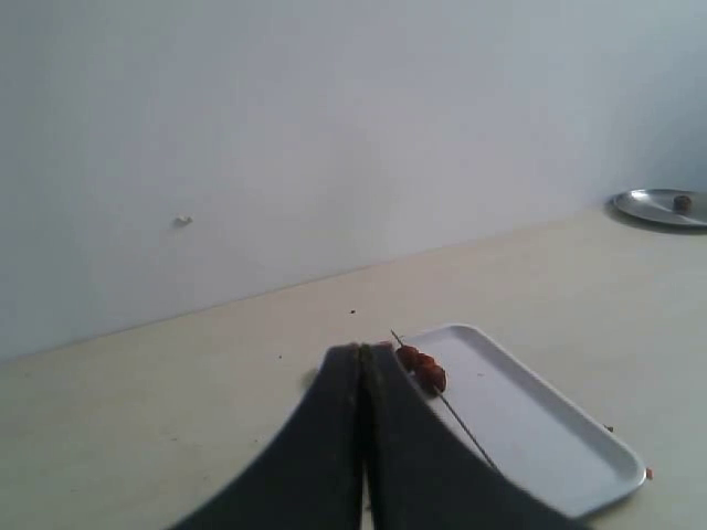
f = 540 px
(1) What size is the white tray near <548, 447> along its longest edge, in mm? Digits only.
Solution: 258
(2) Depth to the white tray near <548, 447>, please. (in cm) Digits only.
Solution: 45.3
